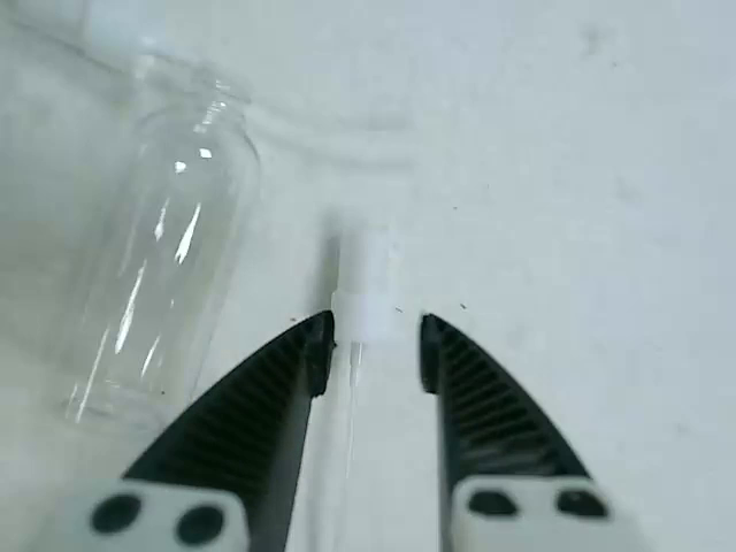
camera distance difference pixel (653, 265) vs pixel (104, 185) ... 64 millimetres.
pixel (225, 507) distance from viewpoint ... 75 millimetres.
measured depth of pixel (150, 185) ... 190 millimetres.
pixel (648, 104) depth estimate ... 254 millimetres.
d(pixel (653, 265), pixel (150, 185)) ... 225 millimetres.
